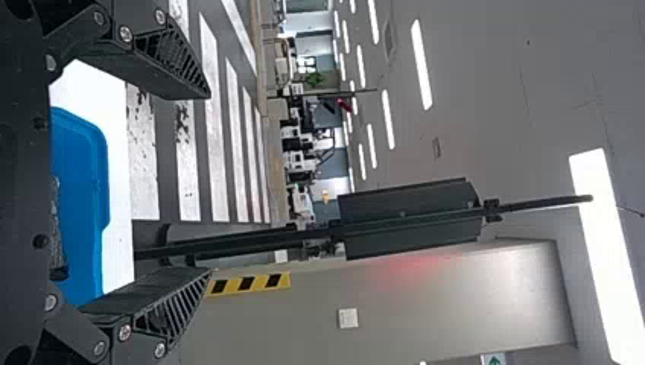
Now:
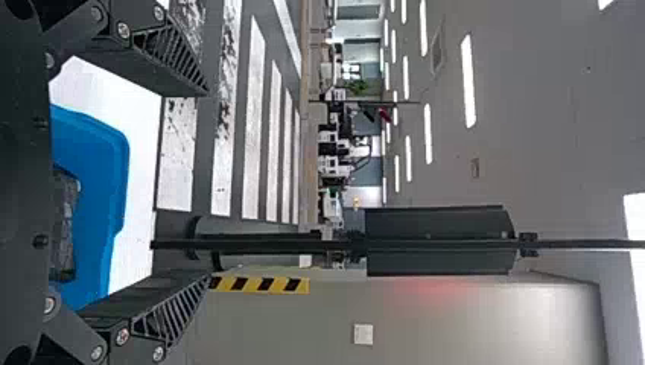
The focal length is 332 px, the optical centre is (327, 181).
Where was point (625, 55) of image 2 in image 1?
[557, 29]
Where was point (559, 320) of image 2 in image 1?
[525, 278]
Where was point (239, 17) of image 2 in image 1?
[186, 16]
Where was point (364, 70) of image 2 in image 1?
[319, 63]
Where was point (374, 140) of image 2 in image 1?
[337, 132]
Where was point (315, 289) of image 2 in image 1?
[296, 282]
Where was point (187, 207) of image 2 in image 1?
[155, 215]
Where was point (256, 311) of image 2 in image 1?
[239, 311]
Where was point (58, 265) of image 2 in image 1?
[51, 262]
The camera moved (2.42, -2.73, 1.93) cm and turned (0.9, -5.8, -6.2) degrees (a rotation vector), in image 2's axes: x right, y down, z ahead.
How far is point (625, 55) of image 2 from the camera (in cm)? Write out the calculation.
Same point in image 1: (557, 29)
Lens distortion: small
Without the rotation = (557, 29) rotated by (-0.9, 5.8, 6.2) degrees = (625, 52)
Parallax in y = 52 - 55 = -3 px, too small to triangulate
Depth ≈ 195.9 cm
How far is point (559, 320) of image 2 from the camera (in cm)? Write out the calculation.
Same point in image 1: (525, 278)
Lens distortion: small
Without the rotation = (525, 278) rotated by (-0.9, 5.8, 6.2) degrees = (562, 315)
Parallax in y = 315 - 320 = -5 px, too small to triangulate
Depth ≈ 211.8 cm
